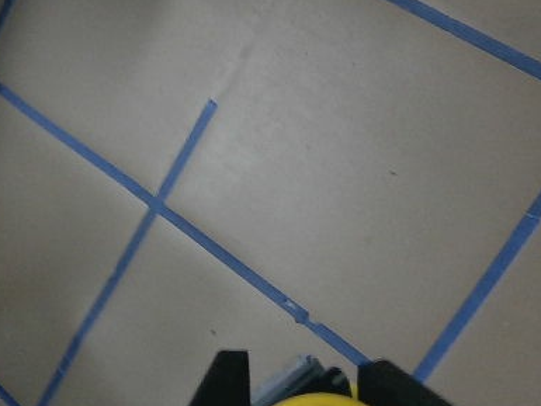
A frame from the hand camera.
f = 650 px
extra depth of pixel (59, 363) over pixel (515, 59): 7 inches
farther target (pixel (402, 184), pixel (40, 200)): pixel (40, 200)
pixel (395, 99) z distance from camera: 18 inches
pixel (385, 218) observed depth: 19 inches
